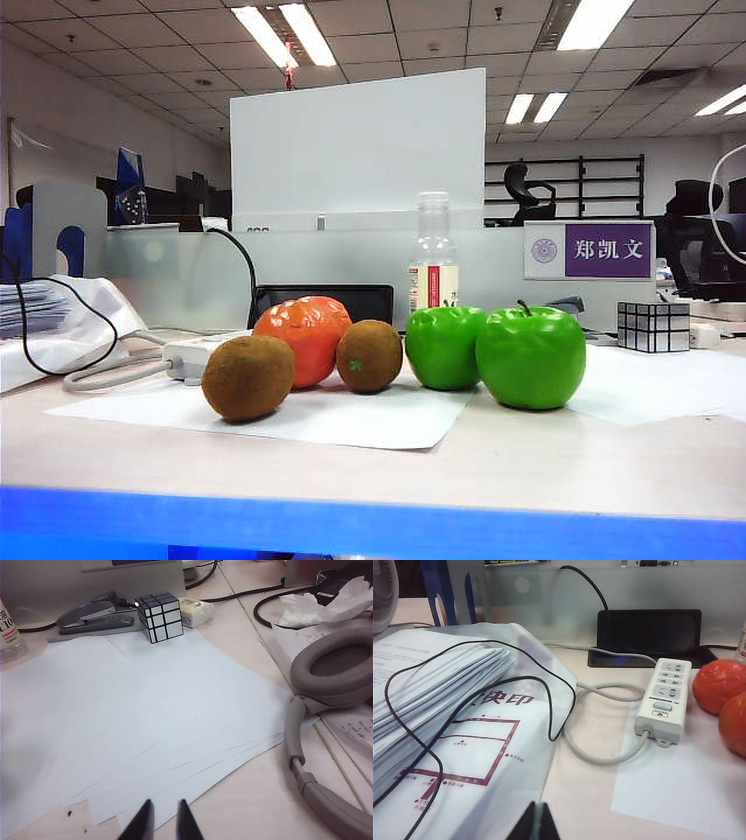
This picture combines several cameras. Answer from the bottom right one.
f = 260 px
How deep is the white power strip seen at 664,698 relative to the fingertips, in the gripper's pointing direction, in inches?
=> 10.0 in
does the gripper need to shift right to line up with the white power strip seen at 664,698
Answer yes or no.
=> Yes
